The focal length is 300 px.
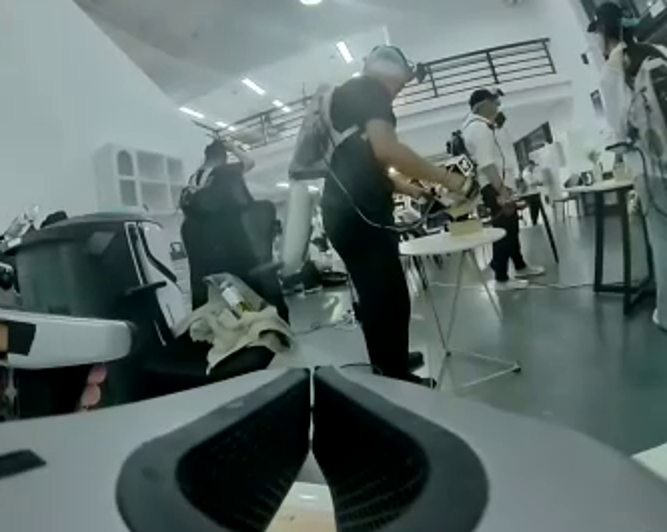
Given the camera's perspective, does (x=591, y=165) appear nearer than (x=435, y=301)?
Yes

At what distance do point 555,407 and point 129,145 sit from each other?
3.803m

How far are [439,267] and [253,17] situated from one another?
5.717 meters

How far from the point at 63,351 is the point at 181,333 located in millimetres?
1319

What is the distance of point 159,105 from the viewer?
3119 mm

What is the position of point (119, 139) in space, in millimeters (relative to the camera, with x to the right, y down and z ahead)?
(-2169, -1229, 2459)

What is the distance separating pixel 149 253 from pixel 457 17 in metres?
7.202

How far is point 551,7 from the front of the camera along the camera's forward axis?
12.262ft

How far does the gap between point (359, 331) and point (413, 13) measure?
677.0 cm

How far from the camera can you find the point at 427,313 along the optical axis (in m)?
2.371

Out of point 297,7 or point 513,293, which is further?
point 297,7

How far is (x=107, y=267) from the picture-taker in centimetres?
106.9

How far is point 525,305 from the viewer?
6.608 ft

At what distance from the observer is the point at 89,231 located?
998 millimetres

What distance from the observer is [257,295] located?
140.1cm

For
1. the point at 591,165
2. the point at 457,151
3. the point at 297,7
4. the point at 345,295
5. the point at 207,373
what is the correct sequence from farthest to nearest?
the point at 297,7 > the point at 345,295 > the point at 457,151 > the point at 591,165 > the point at 207,373

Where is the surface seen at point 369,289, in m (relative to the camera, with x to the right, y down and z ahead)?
(0.144, 0.093, 1.216)

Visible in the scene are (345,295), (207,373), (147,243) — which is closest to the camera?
(207,373)

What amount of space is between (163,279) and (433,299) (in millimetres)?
2165

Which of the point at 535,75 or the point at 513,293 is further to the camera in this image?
the point at 535,75

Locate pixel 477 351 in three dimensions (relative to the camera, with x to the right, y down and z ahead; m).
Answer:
(0.804, 0.490, 1.621)

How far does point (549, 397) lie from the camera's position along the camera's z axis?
109.1cm

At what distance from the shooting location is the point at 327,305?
327.2 cm
